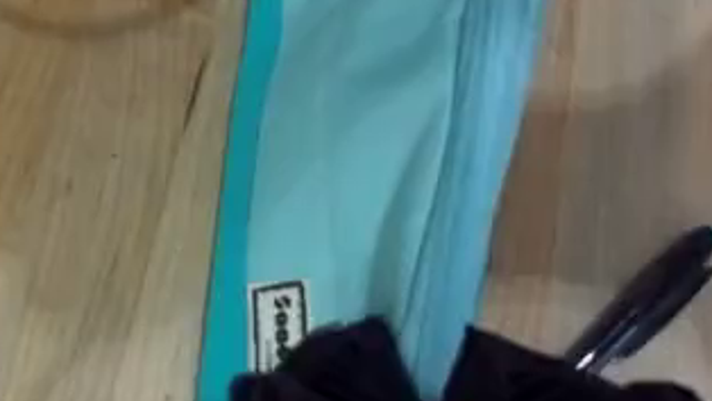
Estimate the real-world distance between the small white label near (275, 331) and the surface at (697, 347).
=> 15.9 cm
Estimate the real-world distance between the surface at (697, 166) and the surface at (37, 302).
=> 24.3 cm
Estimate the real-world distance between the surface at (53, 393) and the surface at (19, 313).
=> 2.9 cm
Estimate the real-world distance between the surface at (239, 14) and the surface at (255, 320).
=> 13.5 cm
